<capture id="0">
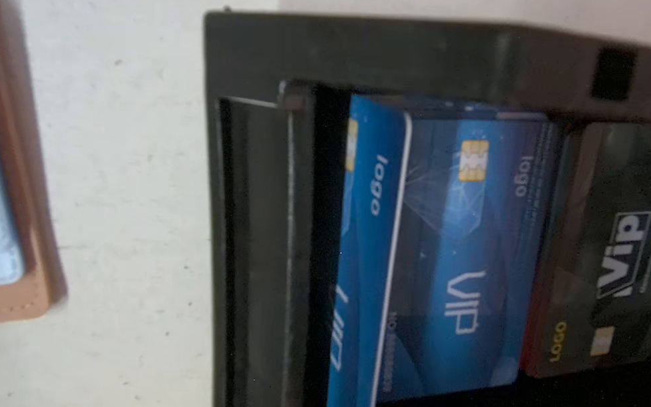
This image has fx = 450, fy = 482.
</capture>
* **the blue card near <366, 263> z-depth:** 9.5 cm
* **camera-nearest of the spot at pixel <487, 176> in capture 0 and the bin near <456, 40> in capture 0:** The bin near <456, 40> in capture 0
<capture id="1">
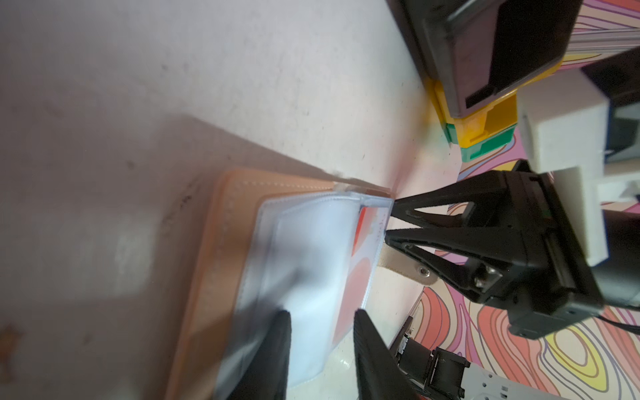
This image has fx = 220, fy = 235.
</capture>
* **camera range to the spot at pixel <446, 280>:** 17.0 cm
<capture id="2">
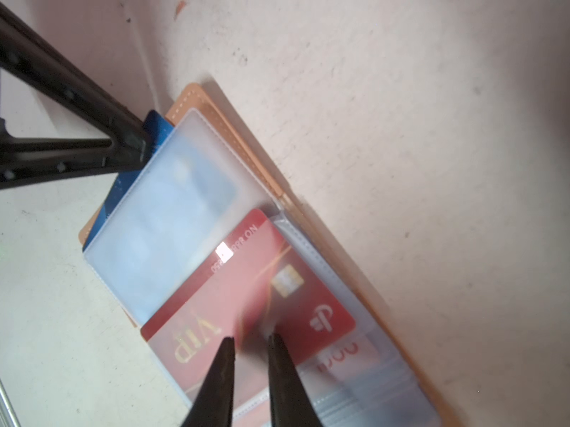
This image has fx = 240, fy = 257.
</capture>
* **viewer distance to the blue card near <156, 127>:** 9.8 cm
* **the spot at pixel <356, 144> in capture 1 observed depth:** 10.8 cm
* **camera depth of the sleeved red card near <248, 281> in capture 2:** 9.3 cm
